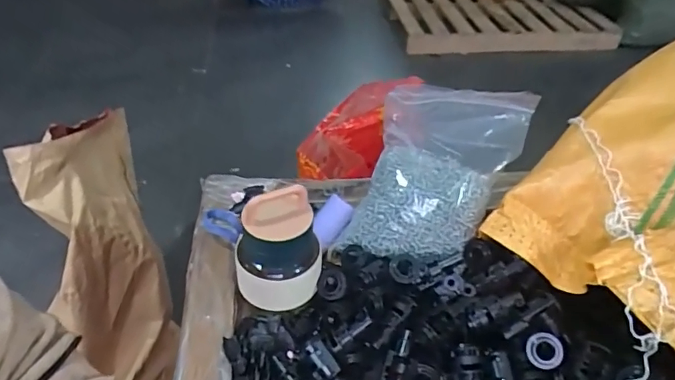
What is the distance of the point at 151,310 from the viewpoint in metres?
0.928

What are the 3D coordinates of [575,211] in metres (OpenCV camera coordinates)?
(0.218, 0.019, 0.445)

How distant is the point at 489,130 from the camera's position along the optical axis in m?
0.499

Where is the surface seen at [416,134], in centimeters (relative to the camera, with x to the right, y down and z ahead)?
(8.0, -5.6, 49.4)

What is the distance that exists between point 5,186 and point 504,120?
5.881 feet

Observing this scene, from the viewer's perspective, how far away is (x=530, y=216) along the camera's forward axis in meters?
0.447

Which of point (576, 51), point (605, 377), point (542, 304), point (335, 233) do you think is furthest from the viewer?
point (576, 51)

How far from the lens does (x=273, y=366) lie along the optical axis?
39.6 cm

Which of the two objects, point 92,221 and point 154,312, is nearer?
point 92,221

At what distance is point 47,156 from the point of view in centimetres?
74.4

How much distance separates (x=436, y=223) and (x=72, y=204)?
601 millimetres

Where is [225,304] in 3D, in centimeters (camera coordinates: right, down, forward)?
(-10.4, 10.7, 45.3)

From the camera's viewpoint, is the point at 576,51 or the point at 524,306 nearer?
the point at 524,306

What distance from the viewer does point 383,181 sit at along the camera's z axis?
0.481m

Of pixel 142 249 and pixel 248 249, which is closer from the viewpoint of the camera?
pixel 248 249

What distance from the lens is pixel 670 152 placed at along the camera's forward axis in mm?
413

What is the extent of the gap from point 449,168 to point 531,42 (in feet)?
7.903

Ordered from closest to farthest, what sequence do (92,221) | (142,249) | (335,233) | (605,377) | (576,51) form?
1. (605,377)
2. (335,233)
3. (92,221)
4. (142,249)
5. (576,51)

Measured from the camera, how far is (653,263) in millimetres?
369

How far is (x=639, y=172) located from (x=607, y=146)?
0.110ft

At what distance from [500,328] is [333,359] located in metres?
0.144

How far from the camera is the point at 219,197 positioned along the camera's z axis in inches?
22.41

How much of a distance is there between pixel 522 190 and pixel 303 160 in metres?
0.340
